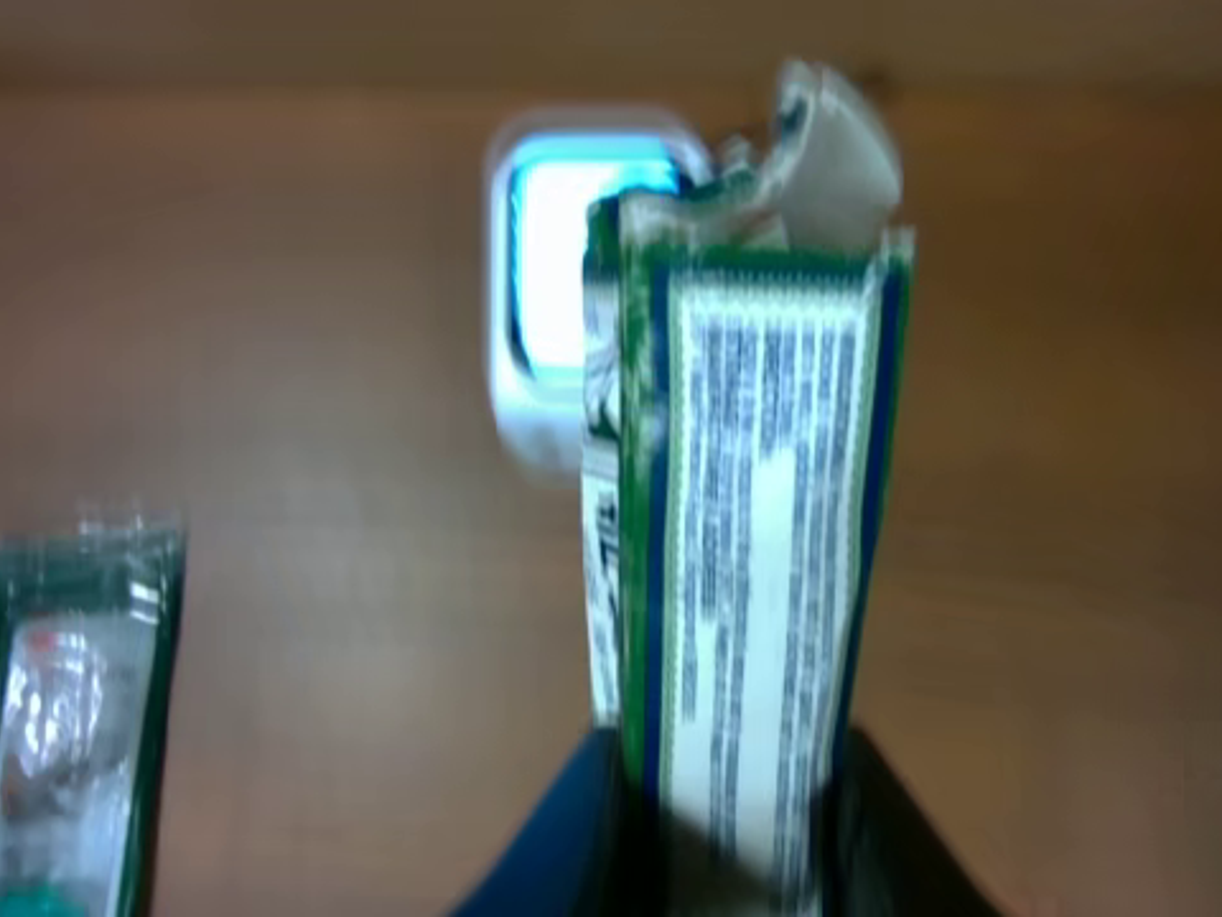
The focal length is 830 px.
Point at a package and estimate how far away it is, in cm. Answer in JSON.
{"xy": [759, 263], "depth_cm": 6.7}
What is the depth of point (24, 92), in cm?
45.6
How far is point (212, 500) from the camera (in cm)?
38.4
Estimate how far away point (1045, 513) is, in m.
0.347
